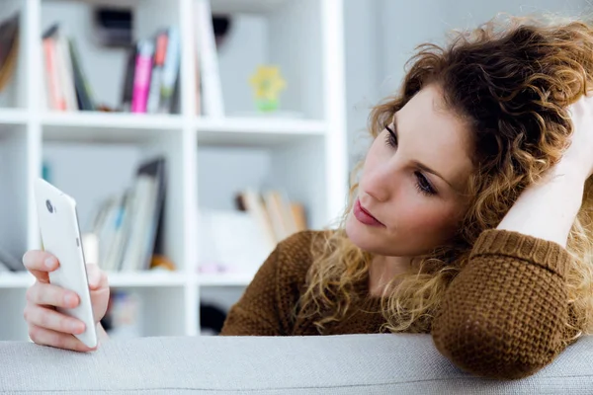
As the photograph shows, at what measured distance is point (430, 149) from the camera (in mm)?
1055

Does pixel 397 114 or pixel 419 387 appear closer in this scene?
pixel 419 387

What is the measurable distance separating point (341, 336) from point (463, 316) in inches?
5.2

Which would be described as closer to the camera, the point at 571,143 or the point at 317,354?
the point at 317,354

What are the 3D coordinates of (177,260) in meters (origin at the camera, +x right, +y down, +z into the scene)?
(-0.35, 0.18, 2.42)

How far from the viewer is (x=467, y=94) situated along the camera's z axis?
1073mm

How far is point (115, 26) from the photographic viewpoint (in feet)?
9.04

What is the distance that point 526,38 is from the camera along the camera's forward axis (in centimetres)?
110

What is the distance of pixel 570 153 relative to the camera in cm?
101

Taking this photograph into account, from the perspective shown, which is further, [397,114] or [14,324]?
[14,324]

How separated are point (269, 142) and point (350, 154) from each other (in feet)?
1.31

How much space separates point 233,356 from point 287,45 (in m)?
2.14

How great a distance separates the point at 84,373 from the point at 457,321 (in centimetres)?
36

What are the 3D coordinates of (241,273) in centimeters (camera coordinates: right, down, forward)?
(-17, 23, 250)

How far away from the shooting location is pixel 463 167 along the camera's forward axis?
1.07m

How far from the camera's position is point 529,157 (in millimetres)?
1005

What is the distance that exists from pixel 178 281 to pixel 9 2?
975 millimetres

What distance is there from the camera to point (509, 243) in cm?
89

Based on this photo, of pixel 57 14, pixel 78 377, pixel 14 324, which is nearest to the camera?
pixel 78 377

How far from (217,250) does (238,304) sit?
3.77ft

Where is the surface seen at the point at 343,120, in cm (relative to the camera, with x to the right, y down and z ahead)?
(15, -24, 257)

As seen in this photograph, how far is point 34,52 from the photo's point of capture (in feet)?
7.54

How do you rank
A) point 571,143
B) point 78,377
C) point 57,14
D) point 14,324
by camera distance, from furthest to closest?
point 57,14 → point 14,324 → point 571,143 → point 78,377
